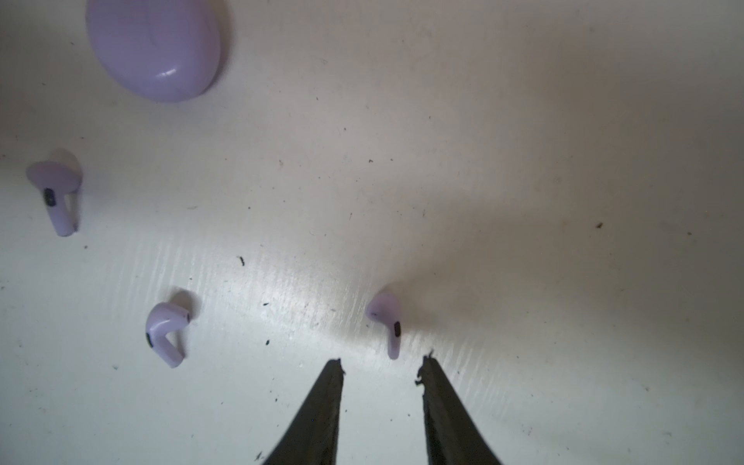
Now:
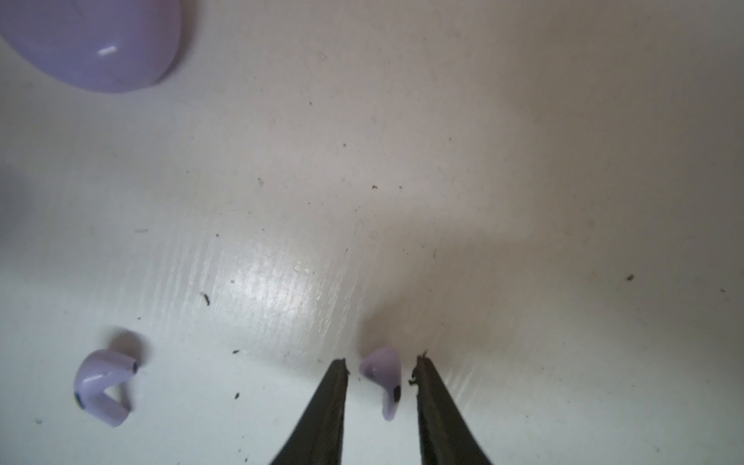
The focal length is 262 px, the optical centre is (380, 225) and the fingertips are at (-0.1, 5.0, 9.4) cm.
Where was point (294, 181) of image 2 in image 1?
[307, 160]
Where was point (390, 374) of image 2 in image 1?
[391, 313]
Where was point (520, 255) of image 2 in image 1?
[498, 211]
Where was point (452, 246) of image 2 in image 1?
[438, 206]
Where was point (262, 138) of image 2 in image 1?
[281, 129]
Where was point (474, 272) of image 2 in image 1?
[458, 227]
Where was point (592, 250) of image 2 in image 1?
[562, 203]
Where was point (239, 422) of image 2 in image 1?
[270, 365]
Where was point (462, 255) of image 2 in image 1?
[447, 213]
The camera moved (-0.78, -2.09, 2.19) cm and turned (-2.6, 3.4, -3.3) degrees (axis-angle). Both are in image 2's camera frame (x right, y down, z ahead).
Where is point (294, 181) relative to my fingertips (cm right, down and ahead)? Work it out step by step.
Match in image 1: (307, 160)
Lens distortion: small
Without the rotation = (307, 160) rotated by (2.6, -3.4, 3.3) degrees = (293, 141)
Parallax in y = 141 − 181 = -40 px
Pixels from centre = 141 − 225 = -84 px
Depth = (focal length × move down − pixels from centre × move ahead) ÷ parallax = (262 × (-2.09) − (-84) × 2.19) ÷ (-40) = (-547.58 − (-183.96)) ÷ (-40) = -363.62 ÷ (-40) = 9.1 cm
Right of the camera = (x − centre x) × depth ÷ focal length = (294 − 380) × 9.1 ÷ 262 = -3.0 cm
Down from the camera = (y − centre y) × depth ÷ focal length = (181 − 225) × 9.1 ÷ 262 = -1.5 cm
From the fingertips = (right, down, depth) − fingertips = (-3.0, -1.5, 9.1) − (-0.1, 5.0, 9.4) = (-2.9, -6.5, -0.3) cm
Between the fingers? no
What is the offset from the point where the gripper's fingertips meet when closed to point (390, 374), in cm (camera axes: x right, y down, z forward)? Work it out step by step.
Match in image 1: (391, 313)
Lens distortion: small
Without the rotation = (391, 313) rotated by (2.6, -3.4, 3.3) degrees = (371, 300)
Parallax in y = 300 − 374 = -74 px
Pixels from centre = 300 − 225 = 75 px
Depth = (focal length × move down − pixels from centre × move ahead) ÷ parallax = (262 × (-2.09) − 75 × 2.19) ÷ (-74) = (-547.58 − 164.25) ÷ (-74) = -711.83 ÷ (-74) = 9.6 cm
Right of the camera ≈ 0.4 cm
Down from the camera ≈ 5.1 cm
From the fingertips = (right, down, depth) − fingertips = (0.4, 5.1, 9.6) − (-0.1, 5.0, 9.4) = (0.5, 0.1, 0.2) cm
Between the fingers? yes
